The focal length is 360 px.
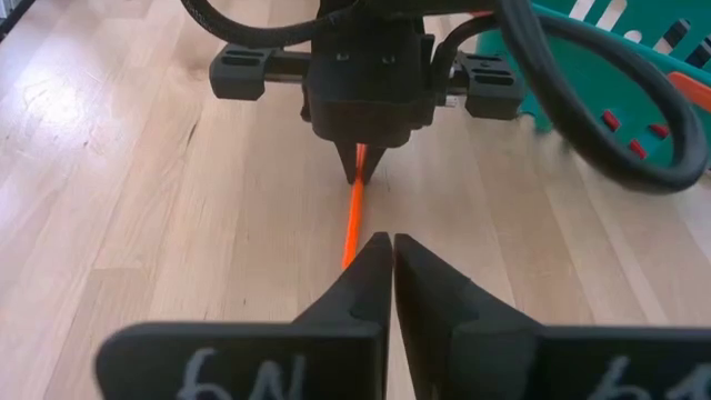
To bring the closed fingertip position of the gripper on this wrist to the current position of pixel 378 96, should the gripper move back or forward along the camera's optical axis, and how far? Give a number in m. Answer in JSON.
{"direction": "forward", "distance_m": 0.054}

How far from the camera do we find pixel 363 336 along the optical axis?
3.6cm

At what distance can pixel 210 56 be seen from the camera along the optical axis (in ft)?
1.224

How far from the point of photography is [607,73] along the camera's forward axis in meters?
0.237

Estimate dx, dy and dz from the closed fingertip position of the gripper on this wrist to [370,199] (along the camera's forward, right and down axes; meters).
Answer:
(0.166, 0.001, -0.019)

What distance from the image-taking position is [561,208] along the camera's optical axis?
0.270 m

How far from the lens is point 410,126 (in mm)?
171

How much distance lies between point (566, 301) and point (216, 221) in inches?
9.62

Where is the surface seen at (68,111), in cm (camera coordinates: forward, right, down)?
(32.8, -26.4, -8.1)

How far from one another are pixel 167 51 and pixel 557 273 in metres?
0.414

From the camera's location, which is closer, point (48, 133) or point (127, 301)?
point (127, 301)

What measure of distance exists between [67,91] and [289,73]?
26.4 cm

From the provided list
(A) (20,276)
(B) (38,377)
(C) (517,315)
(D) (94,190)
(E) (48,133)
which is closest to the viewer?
(C) (517,315)

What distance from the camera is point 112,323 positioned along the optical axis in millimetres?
223

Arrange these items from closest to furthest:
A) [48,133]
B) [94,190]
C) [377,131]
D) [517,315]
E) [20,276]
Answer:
1. [517,315]
2. [377,131]
3. [20,276]
4. [94,190]
5. [48,133]

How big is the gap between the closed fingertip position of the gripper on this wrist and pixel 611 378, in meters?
0.075

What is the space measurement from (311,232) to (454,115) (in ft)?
0.555

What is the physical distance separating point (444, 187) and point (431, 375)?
0.719ft

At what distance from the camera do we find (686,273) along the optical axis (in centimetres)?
24.1

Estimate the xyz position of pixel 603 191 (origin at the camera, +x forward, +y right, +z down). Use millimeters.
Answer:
(278, 192, -6)

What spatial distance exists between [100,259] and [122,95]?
0.573ft

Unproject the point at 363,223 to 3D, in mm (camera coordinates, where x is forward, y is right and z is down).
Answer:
(263, 6, 17)

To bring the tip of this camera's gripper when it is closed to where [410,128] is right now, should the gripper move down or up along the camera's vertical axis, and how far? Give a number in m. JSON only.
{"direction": "up", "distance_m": 0.053}

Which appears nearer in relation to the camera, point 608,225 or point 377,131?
point 377,131

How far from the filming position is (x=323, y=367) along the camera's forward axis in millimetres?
35

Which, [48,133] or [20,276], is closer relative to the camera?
[20,276]

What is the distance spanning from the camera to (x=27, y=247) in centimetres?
25.2
